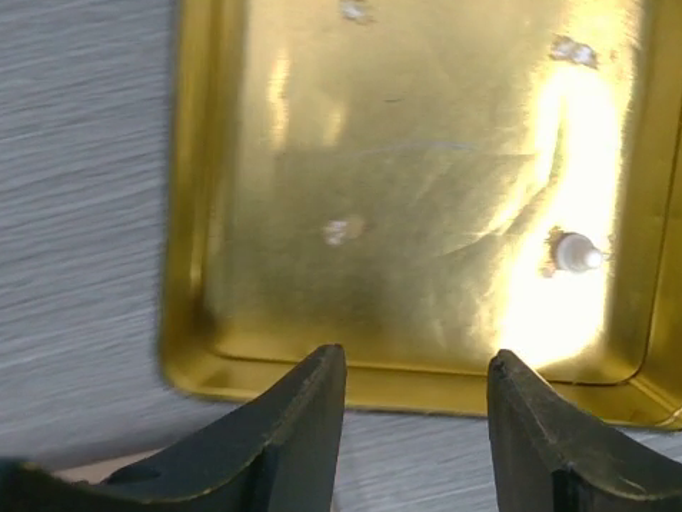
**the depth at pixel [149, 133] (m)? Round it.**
0.23 meters.

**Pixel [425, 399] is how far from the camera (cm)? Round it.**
19 centimeters.

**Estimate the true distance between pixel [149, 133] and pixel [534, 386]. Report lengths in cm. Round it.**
17 centimeters.

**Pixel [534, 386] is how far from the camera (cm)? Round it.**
11 centimeters.

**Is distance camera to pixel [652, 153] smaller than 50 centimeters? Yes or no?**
Yes.

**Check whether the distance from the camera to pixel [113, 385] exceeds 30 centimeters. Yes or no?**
No.

